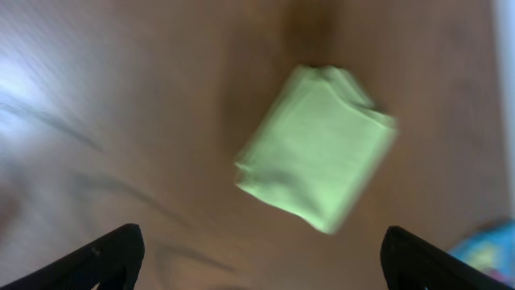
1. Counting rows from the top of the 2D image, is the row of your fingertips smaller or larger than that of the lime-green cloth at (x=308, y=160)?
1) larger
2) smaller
1)
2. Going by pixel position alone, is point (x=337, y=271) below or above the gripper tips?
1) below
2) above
1)
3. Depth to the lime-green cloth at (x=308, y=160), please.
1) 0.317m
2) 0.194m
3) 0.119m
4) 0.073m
1)
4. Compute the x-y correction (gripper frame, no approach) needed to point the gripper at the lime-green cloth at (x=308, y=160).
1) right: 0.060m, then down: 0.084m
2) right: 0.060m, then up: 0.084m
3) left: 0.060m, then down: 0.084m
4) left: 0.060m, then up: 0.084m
1)
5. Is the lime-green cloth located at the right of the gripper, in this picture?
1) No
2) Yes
2)
